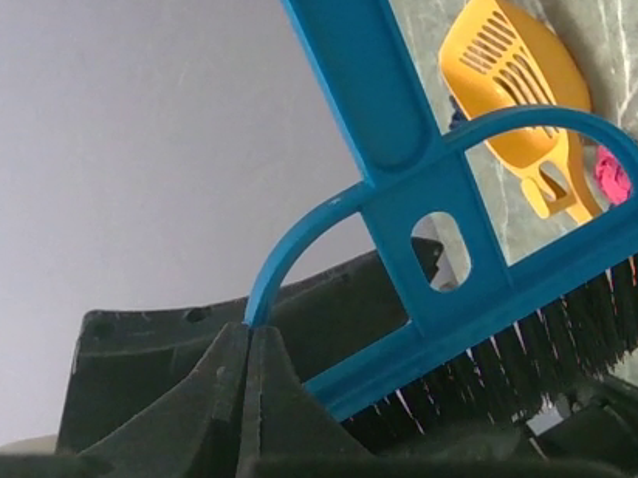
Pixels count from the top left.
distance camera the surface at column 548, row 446 ~52.2 centimetres
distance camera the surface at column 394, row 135 ~14.1 centimetres
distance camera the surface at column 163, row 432 ~8.1 centimetres
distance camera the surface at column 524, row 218 ~54.9 centimetres
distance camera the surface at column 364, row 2 ~12.9 centimetres
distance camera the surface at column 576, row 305 ~16.8 centimetres
